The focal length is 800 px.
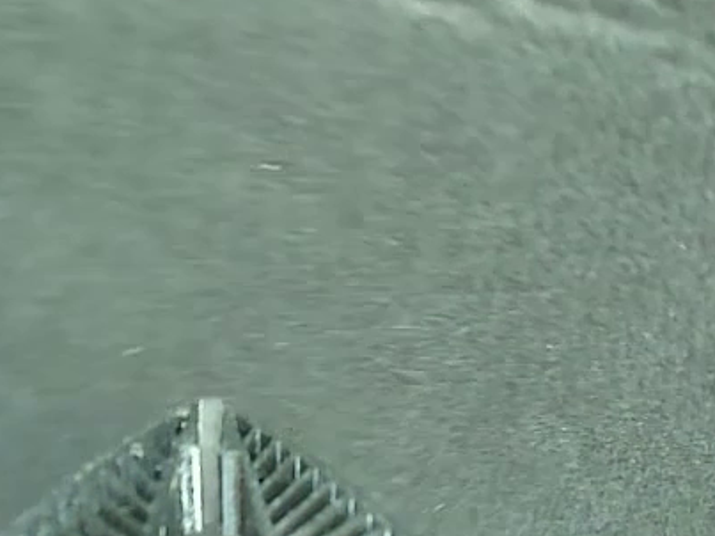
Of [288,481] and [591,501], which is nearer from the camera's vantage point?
[288,481]

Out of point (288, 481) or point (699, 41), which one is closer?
point (288, 481)

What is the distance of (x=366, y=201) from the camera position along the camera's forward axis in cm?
17.8

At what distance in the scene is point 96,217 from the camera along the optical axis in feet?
0.56

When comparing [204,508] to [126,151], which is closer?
[204,508]

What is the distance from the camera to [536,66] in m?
0.17

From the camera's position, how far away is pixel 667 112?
0.592 ft

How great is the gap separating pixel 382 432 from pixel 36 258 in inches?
3.57

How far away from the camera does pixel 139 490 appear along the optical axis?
0.11 m

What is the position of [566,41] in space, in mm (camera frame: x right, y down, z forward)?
(43, -46, 173)

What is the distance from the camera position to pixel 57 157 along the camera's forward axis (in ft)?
0.55

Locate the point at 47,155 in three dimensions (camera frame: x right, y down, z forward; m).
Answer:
(-0.065, -0.024, 0.167)

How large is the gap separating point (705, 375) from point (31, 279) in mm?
160

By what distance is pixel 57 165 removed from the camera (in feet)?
0.55

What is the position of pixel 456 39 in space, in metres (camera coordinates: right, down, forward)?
(0.020, -0.046, 0.170)

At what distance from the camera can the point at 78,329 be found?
0.18m

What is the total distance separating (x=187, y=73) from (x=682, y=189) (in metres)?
0.11

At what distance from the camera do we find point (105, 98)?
16.5 centimetres

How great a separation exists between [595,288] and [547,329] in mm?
14

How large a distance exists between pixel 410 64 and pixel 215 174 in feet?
0.15

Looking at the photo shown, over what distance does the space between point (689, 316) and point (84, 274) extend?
14.0 centimetres
